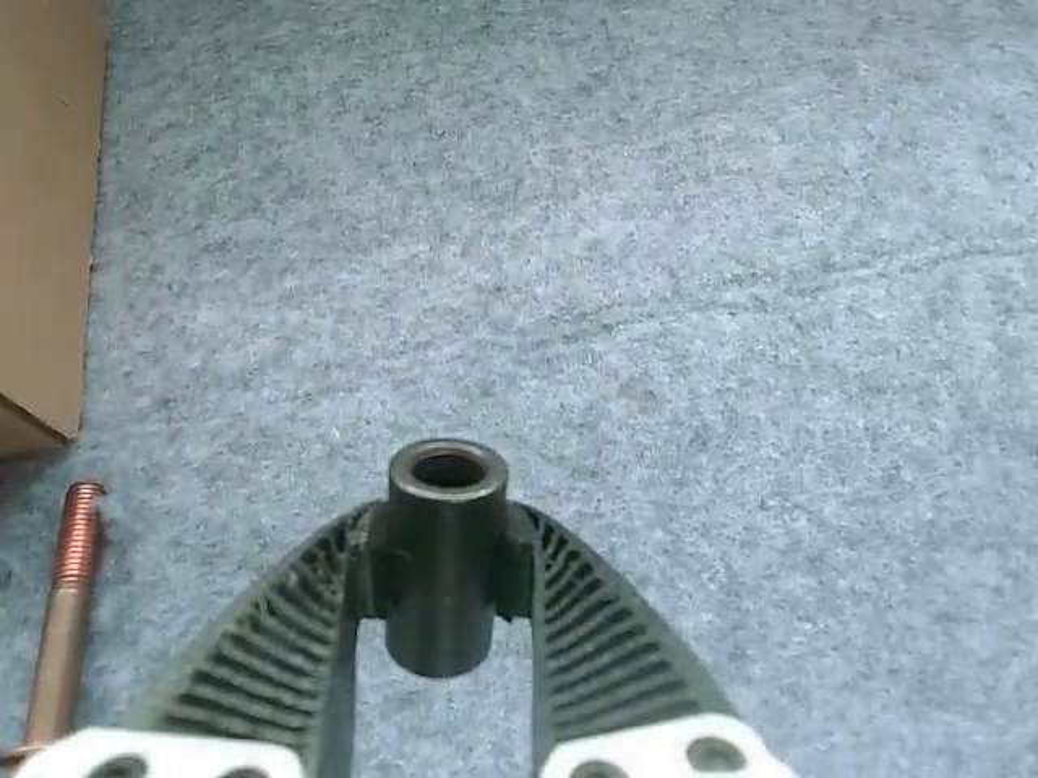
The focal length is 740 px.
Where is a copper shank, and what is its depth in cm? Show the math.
Pixel: (65, 624)
Endpoints: (45, 619), (87, 628)
Apparent span = sqrt((87 - 45)^2 + (628 - 619)^2) = 43 px
True span ≈ 1.0 cm
Distance = focal length * true span / apparent span = 740 * 1.0 / 43 = 17.2 cm
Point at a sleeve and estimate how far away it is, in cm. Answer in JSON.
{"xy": [443, 613], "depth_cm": 11.3}
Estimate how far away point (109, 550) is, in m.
0.195
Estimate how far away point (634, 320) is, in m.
0.219
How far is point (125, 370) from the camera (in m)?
0.221
